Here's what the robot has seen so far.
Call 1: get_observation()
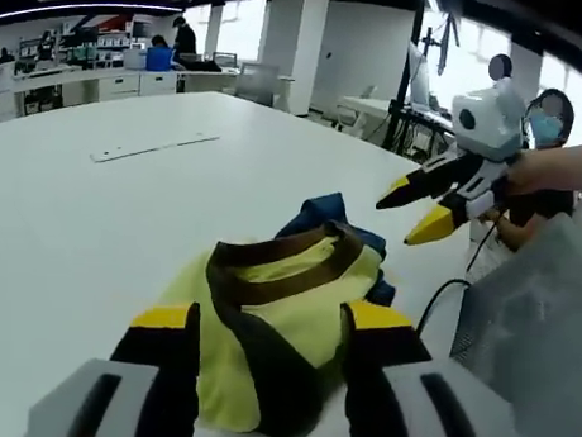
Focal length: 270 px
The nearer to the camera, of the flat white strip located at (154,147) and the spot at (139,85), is the flat white strip located at (154,147).
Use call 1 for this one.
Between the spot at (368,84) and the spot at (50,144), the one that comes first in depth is the spot at (50,144).
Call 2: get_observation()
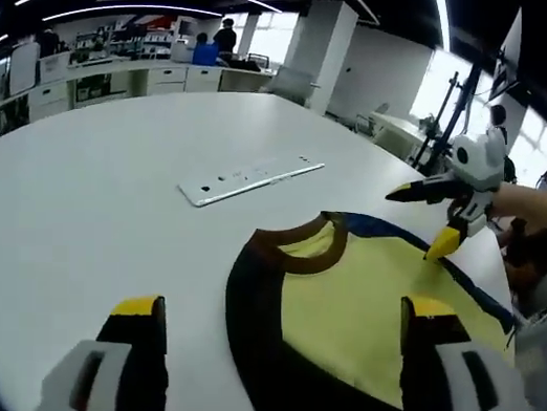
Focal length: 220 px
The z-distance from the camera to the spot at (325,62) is 341.8 cm.
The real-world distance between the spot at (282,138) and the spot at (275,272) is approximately 38.5 cm.
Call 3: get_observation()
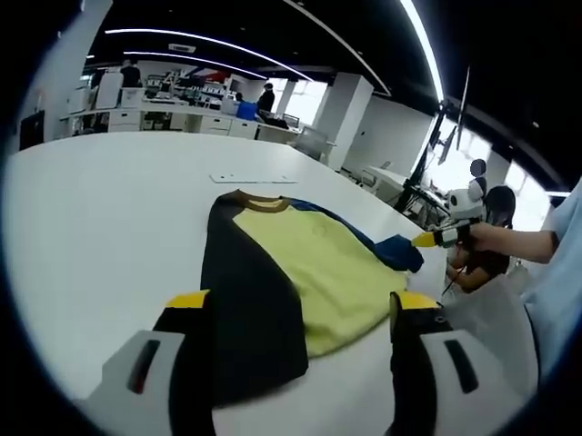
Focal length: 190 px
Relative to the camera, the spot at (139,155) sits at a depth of 42.4 cm.
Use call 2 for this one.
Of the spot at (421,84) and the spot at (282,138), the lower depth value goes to the spot at (282,138).
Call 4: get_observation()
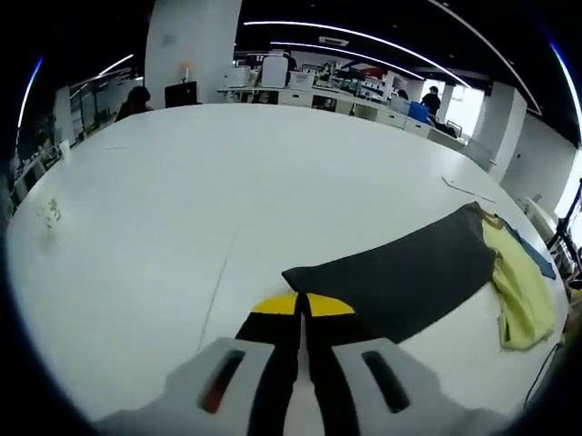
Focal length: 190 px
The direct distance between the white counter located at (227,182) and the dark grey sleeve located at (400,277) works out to 25.1 cm.
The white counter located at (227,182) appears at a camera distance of 26.1 cm.
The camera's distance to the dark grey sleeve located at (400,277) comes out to 16.7 cm.
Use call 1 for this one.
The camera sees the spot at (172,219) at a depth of 30.4 cm.
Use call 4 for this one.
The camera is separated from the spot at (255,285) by 14.9 cm.
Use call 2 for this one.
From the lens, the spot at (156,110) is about 50.3 cm away.
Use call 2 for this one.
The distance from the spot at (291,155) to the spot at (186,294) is 35.3 cm.
